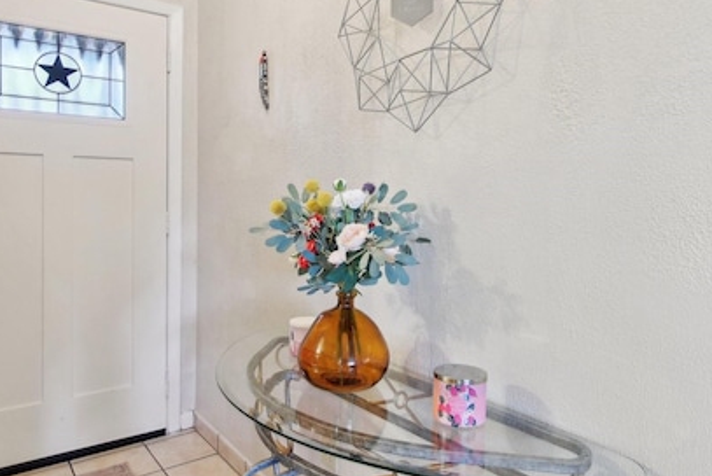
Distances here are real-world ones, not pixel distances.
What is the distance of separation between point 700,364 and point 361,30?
115cm

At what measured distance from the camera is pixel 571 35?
918 millimetres

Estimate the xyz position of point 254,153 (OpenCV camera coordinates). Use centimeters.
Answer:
(-38, -33, 203)

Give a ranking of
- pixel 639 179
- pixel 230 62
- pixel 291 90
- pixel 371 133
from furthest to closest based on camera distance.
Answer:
pixel 230 62
pixel 291 90
pixel 371 133
pixel 639 179

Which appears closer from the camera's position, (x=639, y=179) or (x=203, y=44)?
(x=639, y=179)

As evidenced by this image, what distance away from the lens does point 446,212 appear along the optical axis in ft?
3.94

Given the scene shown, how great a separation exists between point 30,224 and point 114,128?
52 cm

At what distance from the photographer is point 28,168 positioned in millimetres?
2212

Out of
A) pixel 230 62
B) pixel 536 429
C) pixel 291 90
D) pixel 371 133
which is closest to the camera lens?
pixel 536 429

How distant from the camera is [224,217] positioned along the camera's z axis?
7.43 ft

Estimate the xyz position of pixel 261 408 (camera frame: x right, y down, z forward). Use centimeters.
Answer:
(-19, 35, 111)

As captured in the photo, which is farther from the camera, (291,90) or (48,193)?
(48,193)

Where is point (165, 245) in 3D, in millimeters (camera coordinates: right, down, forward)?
(-890, 34, 2525)

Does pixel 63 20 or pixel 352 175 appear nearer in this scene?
pixel 352 175

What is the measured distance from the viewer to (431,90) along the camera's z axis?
122 centimetres

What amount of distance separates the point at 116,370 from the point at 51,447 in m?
0.38

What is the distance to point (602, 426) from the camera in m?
0.90

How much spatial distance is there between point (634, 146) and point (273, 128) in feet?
4.38

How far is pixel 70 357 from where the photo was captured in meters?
2.34

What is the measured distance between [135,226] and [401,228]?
1.72 metres

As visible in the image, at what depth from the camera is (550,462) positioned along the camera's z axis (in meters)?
0.85

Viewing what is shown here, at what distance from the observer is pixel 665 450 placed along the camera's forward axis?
0.82 meters

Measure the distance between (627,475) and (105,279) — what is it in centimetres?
220
